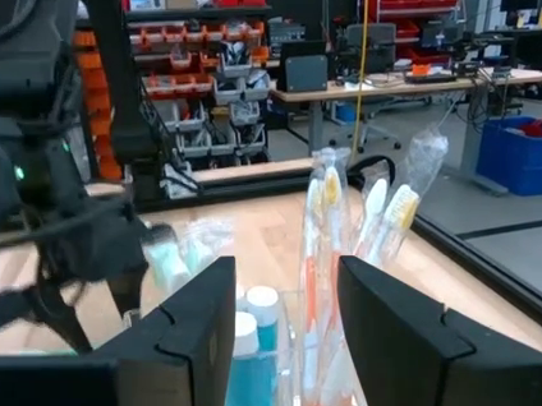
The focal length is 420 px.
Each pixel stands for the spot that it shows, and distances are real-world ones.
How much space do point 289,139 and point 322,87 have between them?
126.2cm

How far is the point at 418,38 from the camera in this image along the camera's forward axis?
445.2 cm

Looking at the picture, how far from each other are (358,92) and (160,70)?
1109mm

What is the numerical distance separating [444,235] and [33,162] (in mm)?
485

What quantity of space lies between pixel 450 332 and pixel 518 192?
3.21m

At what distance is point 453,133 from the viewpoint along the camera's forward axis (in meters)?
3.87

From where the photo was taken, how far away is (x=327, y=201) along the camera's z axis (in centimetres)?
33.0

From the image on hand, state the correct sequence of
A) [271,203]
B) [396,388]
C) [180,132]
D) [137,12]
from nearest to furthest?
[396,388] < [271,203] < [137,12] < [180,132]

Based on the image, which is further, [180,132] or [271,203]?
[180,132]

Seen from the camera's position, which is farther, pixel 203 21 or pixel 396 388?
pixel 203 21

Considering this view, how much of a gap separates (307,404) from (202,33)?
7.128ft

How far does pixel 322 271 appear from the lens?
33.8cm

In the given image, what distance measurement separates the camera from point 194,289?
8.3 centimetres

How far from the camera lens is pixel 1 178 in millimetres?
253

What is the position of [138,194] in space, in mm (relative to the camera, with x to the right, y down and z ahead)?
(-220, -14, 675)

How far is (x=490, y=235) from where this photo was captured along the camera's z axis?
7.764 feet

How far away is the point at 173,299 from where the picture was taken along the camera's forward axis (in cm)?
7.8

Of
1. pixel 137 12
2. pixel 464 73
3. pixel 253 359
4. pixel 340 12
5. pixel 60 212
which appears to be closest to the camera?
pixel 253 359

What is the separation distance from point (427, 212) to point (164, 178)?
2.29 metres

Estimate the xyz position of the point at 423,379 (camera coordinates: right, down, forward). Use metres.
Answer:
(0.024, 0.028, 0.066)

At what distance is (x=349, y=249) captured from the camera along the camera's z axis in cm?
33.4

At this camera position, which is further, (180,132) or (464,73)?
(464,73)

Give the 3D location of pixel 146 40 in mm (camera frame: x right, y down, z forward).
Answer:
(-657, -856, 2130)
